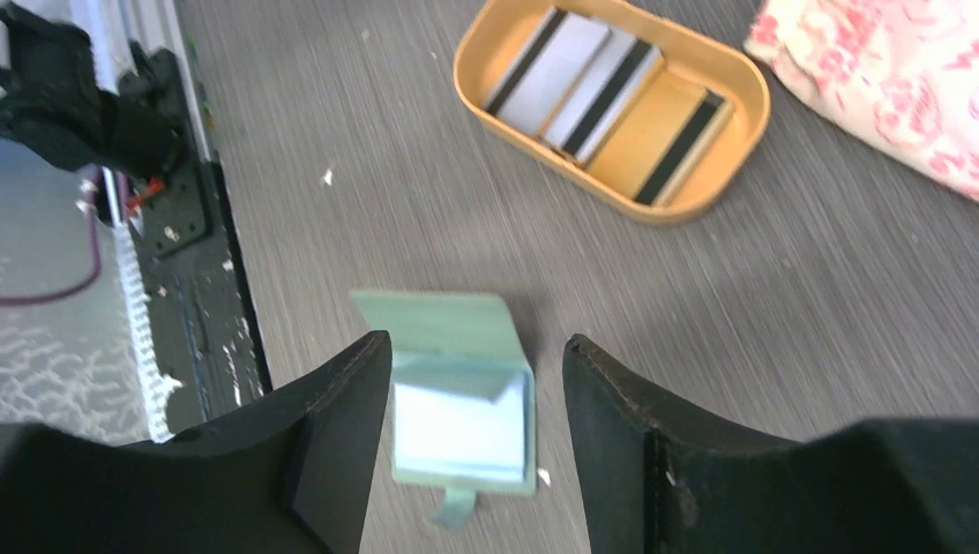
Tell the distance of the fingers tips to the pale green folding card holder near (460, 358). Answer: Something like 0.188 metres.
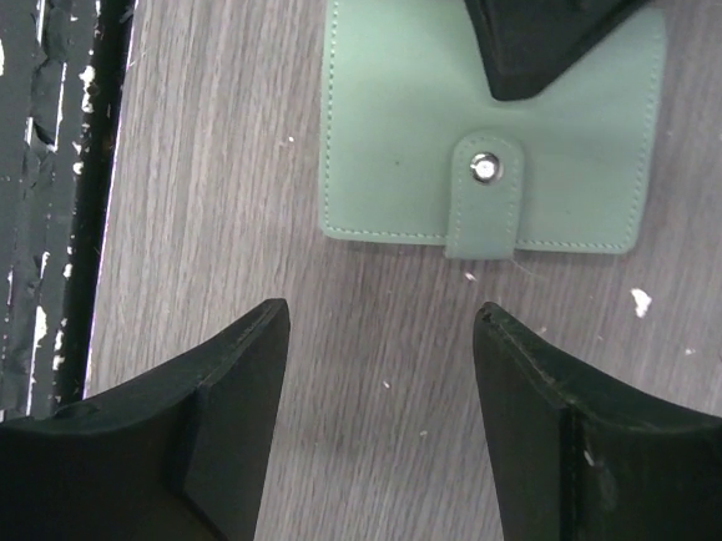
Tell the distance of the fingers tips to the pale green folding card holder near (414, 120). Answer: Something like 0.060 metres.
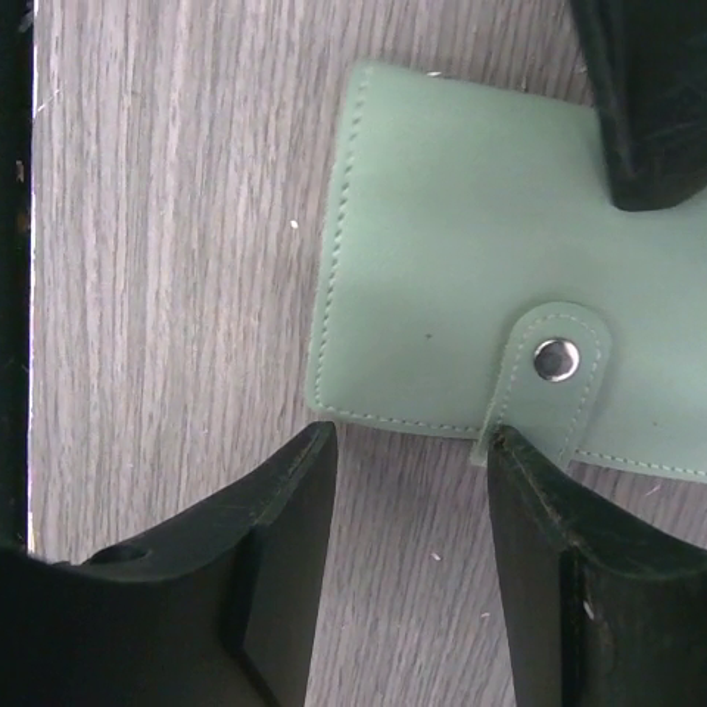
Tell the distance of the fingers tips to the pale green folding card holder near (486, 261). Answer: Something like 0.046 metres.
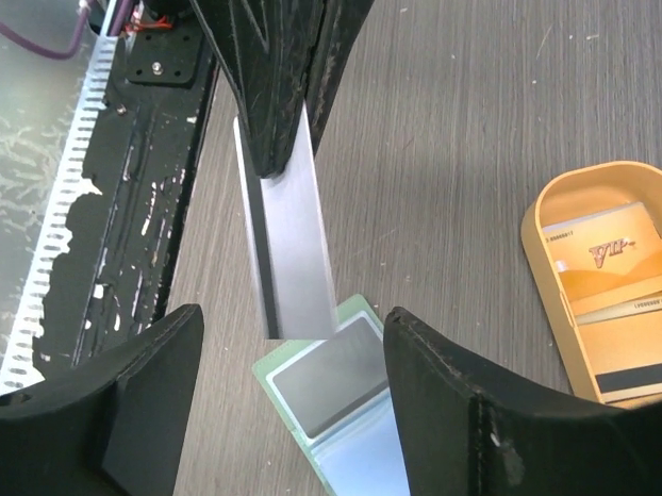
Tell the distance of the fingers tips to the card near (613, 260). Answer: Something like 0.298 metres.
